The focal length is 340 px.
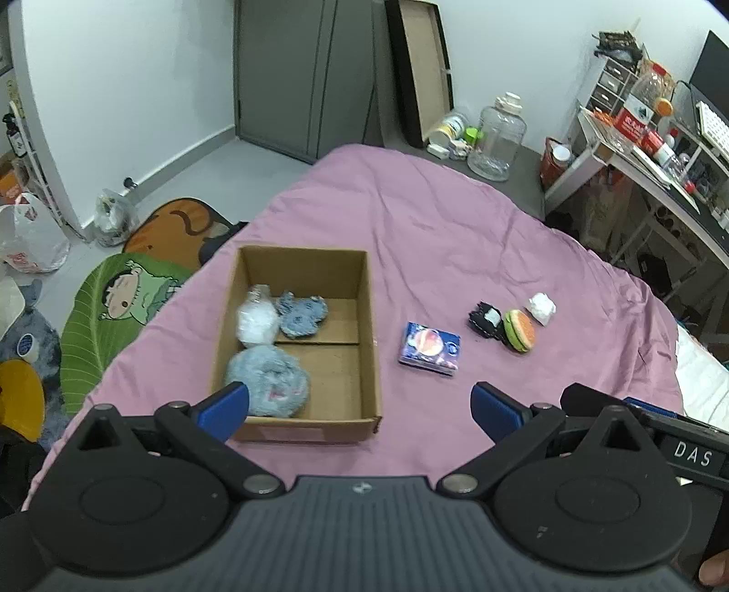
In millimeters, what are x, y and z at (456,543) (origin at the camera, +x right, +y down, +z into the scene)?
(15, 39, 44)

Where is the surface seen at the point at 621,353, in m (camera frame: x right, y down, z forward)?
(0.462, 0.087, 0.470)

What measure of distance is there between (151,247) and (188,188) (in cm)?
36.8

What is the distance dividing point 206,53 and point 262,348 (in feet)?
4.70

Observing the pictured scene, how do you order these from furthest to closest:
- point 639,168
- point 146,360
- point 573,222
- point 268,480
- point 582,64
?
point 573,222 > point 582,64 > point 639,168 > point 146,360 > point 268,480

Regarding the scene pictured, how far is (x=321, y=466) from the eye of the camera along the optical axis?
0.33 m

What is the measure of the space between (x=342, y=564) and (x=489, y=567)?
2.3 cm

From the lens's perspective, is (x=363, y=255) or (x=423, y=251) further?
(x=423, y=251)

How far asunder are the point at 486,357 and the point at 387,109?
636 mm

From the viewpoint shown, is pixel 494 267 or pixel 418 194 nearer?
pixel 494 267

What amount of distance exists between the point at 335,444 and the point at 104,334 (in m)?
0.89

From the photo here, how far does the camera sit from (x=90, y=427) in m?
0.07

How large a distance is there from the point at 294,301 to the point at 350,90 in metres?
1.07

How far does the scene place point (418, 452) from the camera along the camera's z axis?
353 millimetres

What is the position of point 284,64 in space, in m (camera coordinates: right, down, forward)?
(-0.324, -1.005, 1.138)

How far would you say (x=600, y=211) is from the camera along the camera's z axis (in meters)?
0.81

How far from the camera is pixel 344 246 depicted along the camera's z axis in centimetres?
52.0

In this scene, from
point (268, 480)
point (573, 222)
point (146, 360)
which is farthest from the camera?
point (573, 222)

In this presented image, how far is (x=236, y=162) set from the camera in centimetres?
139.8

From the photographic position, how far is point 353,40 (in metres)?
0.96

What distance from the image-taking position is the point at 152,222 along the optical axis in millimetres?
1103

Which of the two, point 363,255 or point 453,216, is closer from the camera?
point 363,255

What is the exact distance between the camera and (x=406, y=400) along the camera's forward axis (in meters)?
0.39
